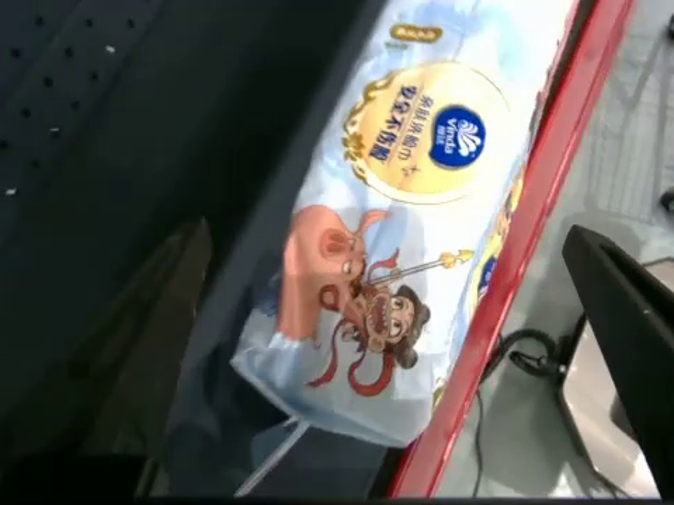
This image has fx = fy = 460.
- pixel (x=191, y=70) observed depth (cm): 33.7
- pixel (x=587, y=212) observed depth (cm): 115.6
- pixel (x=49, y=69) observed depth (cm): 30.1
